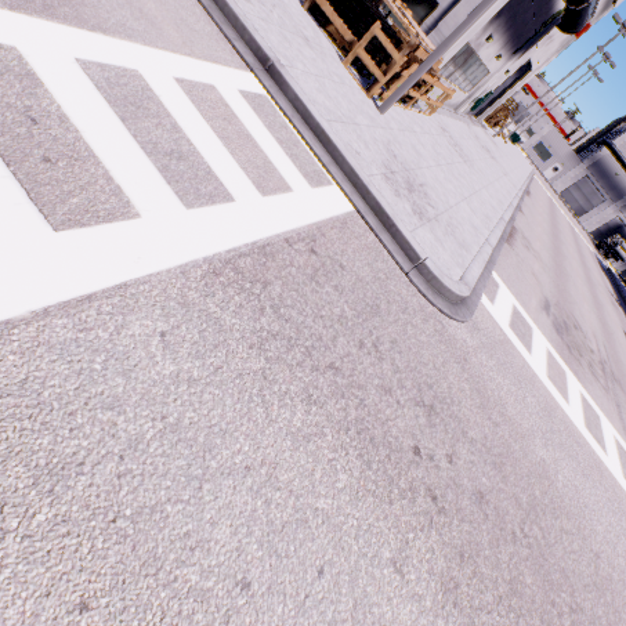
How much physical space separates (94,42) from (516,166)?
3865 cm

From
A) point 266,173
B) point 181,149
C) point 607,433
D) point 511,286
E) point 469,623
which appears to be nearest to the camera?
point 469,623

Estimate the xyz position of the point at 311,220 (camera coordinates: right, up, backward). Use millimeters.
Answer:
(-37, 1251, -6064)

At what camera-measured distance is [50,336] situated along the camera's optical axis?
2.63 m

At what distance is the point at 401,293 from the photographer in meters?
6.89

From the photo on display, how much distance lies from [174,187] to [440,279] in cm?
492

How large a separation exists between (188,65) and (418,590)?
21.7ft

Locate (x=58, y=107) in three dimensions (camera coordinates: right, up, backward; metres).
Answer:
(-2.21, 1.78, -3.77)

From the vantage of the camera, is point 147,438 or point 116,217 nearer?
point 147,438

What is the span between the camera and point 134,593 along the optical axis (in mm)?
2217

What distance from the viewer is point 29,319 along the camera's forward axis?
8.52 feet

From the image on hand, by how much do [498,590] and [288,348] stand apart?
10.7 feet

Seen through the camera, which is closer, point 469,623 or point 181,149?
point 469,623

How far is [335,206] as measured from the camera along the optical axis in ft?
22.6

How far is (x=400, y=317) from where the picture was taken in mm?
6389

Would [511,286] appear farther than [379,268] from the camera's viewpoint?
Yes

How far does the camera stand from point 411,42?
11054 millimetres

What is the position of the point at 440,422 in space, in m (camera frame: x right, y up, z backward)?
(1.56, -1.36, -5.55)

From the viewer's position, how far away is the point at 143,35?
553 centimetres

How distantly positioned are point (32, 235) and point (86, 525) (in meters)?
1.92

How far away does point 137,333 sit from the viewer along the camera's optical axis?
309 centimetres

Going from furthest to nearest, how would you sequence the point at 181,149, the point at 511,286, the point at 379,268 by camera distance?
the point at 511,286
the point at 379,268
the point at 181,149

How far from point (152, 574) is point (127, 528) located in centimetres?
28
